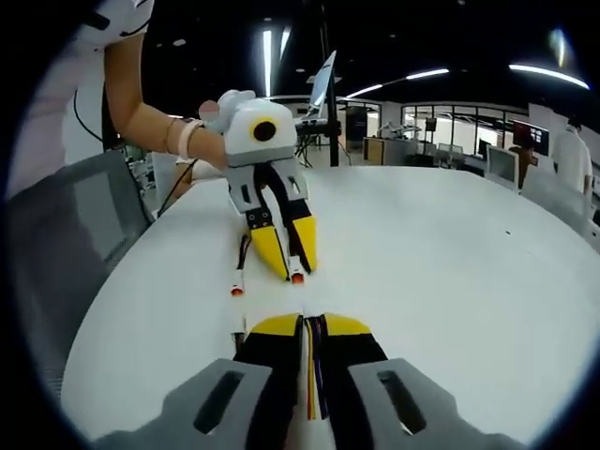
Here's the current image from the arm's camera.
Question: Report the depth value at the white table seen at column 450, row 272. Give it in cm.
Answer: 15.7 cm

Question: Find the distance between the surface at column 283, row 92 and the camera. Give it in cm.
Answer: 494.7 cm

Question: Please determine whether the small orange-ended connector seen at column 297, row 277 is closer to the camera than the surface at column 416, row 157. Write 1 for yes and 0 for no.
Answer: 1

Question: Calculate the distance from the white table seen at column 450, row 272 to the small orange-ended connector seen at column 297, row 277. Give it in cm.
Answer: 15.2 cm

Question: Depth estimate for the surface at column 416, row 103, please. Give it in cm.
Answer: 463.5 cm

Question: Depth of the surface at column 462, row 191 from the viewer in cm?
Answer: 40.9 cm

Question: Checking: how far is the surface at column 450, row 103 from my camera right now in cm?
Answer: 366.0 cm

